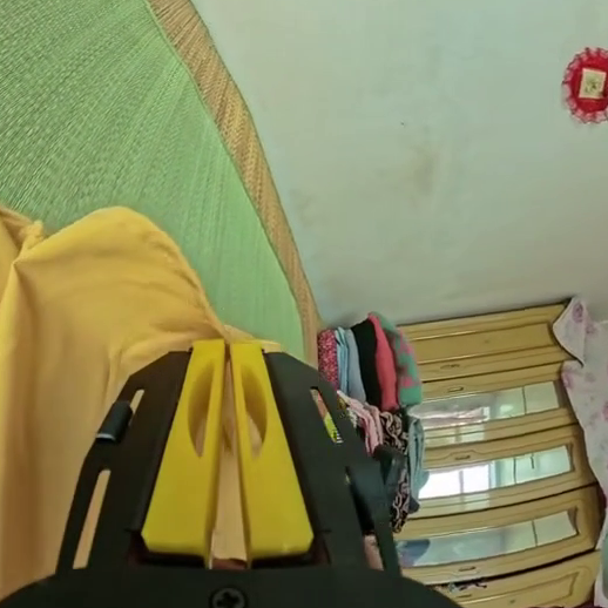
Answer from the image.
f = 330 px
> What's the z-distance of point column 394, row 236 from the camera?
181.5 centimeters
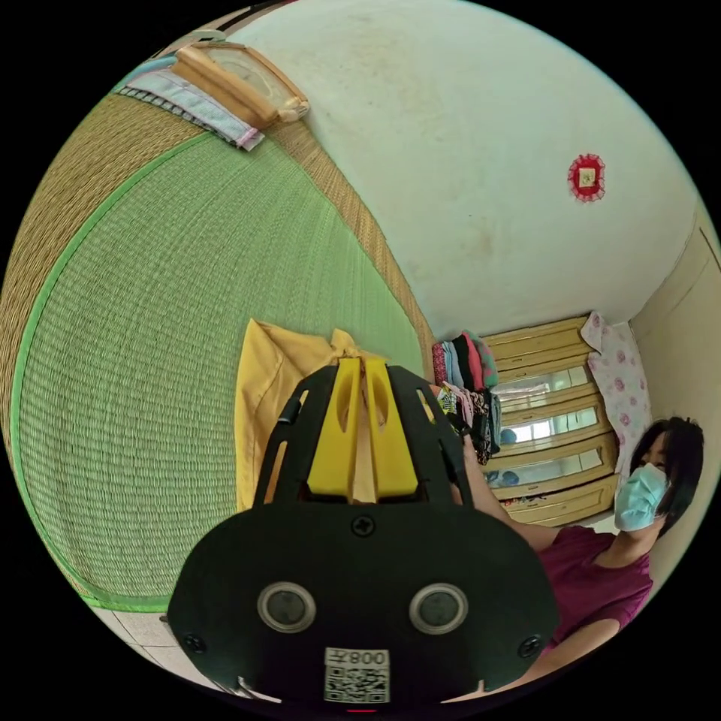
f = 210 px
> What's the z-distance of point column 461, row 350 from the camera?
196.5 centimeters
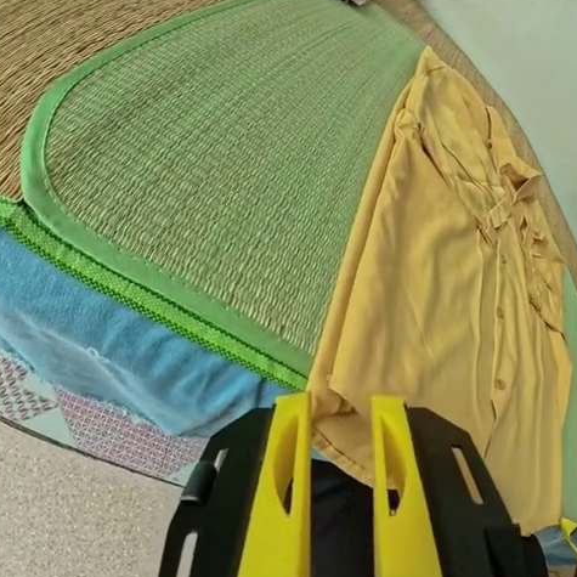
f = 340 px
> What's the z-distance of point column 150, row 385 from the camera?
30.1 centimeters
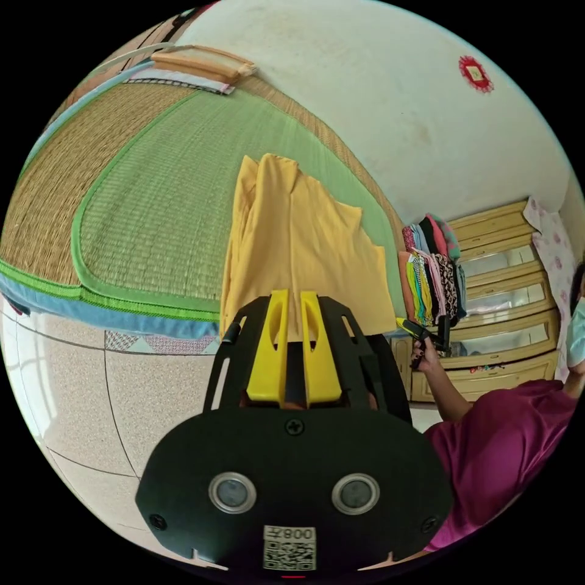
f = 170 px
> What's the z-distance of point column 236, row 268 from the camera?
30.8 centimeters
